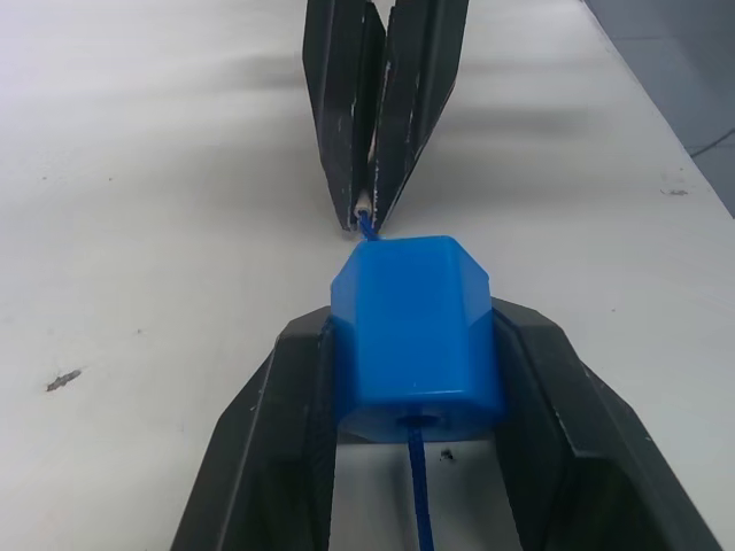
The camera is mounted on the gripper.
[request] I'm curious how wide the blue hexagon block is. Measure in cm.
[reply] 2.8
